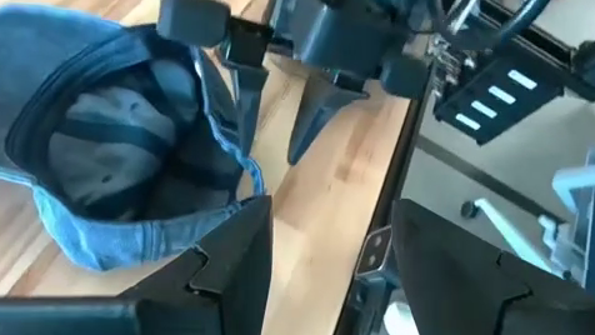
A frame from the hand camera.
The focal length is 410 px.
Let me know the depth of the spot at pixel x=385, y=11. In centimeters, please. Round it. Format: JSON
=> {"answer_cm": 22}
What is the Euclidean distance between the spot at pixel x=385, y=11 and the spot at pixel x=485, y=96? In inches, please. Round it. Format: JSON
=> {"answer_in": 21}
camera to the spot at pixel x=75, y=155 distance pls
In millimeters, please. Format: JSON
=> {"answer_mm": 329}
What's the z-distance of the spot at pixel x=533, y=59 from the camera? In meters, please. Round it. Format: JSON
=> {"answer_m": 0.59}
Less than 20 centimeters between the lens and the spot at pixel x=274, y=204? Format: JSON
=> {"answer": false}
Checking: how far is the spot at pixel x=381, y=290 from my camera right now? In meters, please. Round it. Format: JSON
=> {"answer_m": 0.33}
